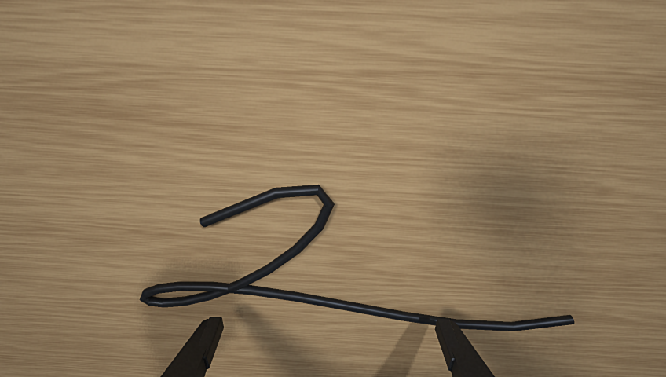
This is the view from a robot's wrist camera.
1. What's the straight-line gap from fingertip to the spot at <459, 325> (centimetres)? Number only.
6.4
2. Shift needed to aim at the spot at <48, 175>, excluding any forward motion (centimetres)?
11.0 to the left, 6.3 up
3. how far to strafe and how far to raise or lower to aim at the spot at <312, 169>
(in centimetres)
0.6 to the left, 6.6 up
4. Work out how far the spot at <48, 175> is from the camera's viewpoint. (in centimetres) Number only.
13.0
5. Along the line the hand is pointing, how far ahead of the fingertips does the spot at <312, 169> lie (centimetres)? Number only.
1.3
